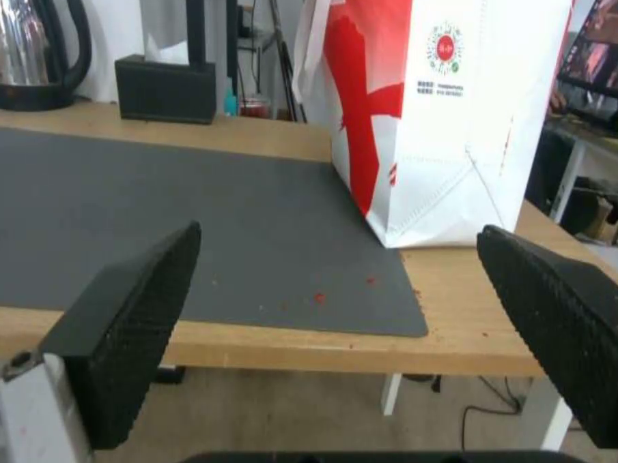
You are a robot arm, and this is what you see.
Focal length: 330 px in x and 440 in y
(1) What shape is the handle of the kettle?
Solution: The kettle's handle is a curved loop.
(2) Camera-to-pixel (599, 339) range? Answer in a sentence.
Solution: The estimated depth of pixel (599, 339) from the camera is 7.2 cm.
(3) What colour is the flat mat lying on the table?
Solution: Dark grey
(4) From the camera's point of view, how much farther is pixel (409, 409) than pixel (251, 312)? Answer in a sentence.
Solution: Pixel (409, 409) is more remote from the camera than pixel (251, 312) by 97.5 cm.
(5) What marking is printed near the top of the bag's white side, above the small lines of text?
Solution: A round dotted code
